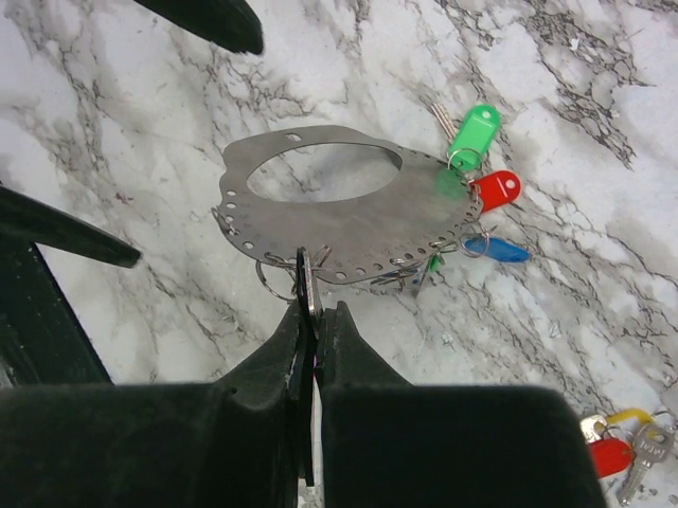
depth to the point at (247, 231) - 16.8 cm
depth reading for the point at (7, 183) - 31.5 cm
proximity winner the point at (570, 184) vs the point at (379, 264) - The point at (379, 264)
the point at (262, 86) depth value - 29.8 cm
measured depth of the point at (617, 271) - 26.3 cm
